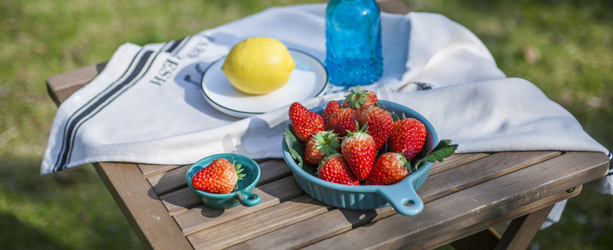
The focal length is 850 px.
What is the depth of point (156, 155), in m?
0.862
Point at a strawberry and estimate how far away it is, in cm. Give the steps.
Pixel: (359, 152)
Edge pixels: (356, 122), (363, 179)
Span in pixels = sqrt((363 - 356)**2 + (179 - 122)**2) = 57 px
Real span ~ 5.1 cm
Distance from the camera = focal length * real span / span in pixels = 850 * 5.1 / 57 = 76.1 cm
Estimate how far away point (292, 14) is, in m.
1.102
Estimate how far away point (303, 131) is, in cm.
79.9
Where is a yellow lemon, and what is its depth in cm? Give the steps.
Pixel: (258, 65)
Edge pixels: (222, 69), (293, 62)
Span in pixels = sqrt((293 - 222)**2 + (69 - 62)**2) = 71 px
Real span ~ 7.7 cm
Distance from the camera = focal length * real span / span in pixels = 850 * 7.7 / 71 = 92.2 cm
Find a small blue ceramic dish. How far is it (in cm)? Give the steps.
Pixel: (370, 192)
Edge pixels: (303, 190), (430, 167)
Span in pixels = sqrt((430 - 303)**2 + (190 - 167)**2) = 129 px
Real span ~ 11.6 cm
Distance from the camera = focal length * real span / span in pixels = 850 * 11.6 / 129 = 76.4 cm
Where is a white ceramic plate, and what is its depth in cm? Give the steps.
Pixel: (258, 104)
Edge pixels: (205, 97), (327, 77)
Span in pixels = sqrt((327 - 205)**2 + (97 - 77)**2) = 124 px
Real span ~ 13.7 cm
Distance from the camera = focal length * real span / span in pixels = 850 * 13.7 / 124 = 93.9 cm
